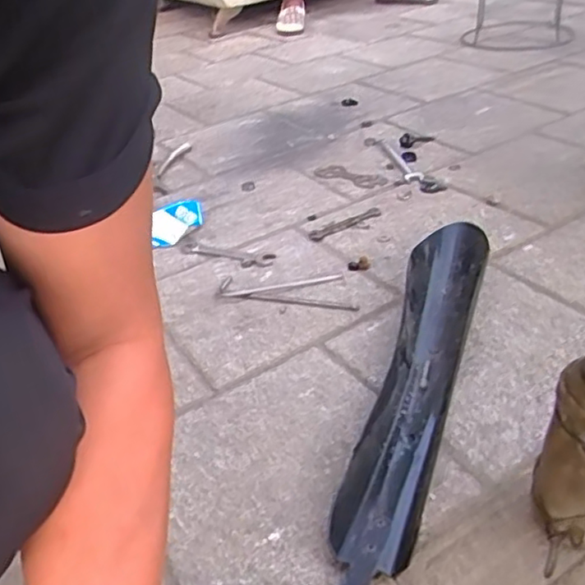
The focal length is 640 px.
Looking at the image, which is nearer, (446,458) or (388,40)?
(446,458)

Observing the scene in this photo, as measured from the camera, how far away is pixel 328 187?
1011mm

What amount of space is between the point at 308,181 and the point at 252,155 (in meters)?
0.179

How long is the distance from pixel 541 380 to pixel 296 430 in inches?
9.41

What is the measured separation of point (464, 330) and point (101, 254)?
0.436 m

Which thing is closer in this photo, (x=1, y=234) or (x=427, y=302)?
(x=1, y=234)

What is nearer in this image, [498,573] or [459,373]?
[498,573]

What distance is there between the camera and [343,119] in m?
1.256

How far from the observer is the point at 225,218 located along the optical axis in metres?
0.963

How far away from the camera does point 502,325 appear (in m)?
0.676

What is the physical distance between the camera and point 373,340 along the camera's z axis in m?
0.684

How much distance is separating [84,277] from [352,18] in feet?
5.884

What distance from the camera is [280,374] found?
2.174 ft

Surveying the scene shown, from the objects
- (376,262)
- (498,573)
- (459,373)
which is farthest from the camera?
(376,262)

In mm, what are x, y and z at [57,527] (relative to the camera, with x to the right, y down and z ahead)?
(-118, 118, 321)

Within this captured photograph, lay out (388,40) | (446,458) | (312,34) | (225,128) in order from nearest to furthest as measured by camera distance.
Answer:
(446,458)
(225,128)
(388,40)
(312,34)

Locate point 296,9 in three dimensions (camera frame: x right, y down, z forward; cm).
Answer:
(1.1, -85.4, 191.8)

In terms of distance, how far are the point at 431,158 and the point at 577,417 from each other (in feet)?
2.437

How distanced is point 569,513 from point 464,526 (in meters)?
0.084

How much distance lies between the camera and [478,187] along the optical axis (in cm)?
94.2

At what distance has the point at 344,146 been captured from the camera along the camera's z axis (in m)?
1.142

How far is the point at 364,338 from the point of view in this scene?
0.693 m

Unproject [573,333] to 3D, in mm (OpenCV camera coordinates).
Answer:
(291, 43, 663)
